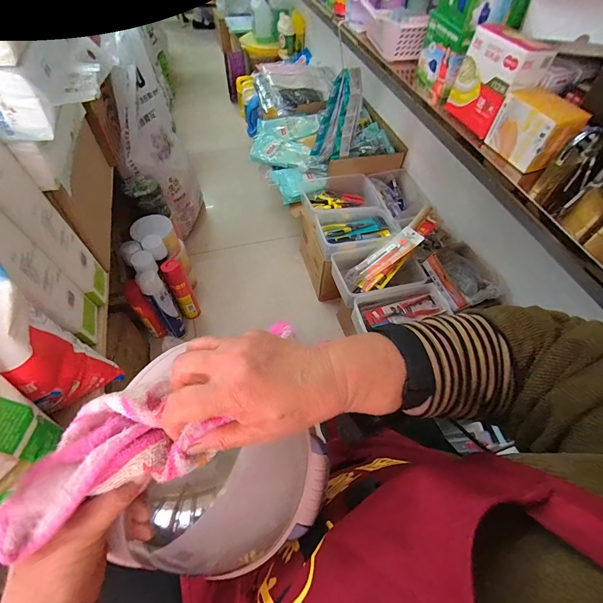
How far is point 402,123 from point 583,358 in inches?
48.84

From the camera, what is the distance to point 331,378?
0.24m

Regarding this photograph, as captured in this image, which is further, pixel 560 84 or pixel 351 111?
pixel 351 111

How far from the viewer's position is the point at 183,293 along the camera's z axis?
3.561ft

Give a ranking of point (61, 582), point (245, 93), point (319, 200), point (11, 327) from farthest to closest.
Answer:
1. point (245, 93)
2. point (319, 200)
3. point (11, 327)
4. point (61, 582)

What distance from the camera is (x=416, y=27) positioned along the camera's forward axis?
0.66m

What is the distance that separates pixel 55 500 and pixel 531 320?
1.284 ft

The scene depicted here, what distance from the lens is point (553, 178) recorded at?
1.511ft

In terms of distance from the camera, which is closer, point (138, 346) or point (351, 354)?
point (351, 354)

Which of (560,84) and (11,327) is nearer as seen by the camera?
(11,327)

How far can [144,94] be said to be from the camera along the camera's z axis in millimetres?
1128

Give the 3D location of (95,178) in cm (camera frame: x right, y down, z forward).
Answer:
(-57.1, -34.0, 87.8)

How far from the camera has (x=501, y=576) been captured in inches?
7.06

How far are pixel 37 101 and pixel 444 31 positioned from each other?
2.277 feet

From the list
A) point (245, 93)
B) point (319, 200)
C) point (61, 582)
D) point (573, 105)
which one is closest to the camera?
point (61, 582)

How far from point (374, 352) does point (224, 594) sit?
0.35 meters

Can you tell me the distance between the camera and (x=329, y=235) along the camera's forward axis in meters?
1.11

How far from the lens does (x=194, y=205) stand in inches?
55.52

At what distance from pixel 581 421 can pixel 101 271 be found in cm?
79.0

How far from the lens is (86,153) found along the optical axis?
845 mm

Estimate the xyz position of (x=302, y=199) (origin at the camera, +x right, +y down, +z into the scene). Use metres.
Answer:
(0.004, -0.378, 1.173)

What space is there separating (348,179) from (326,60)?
106.9cm

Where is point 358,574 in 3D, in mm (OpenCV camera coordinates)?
(37, 175, 203)
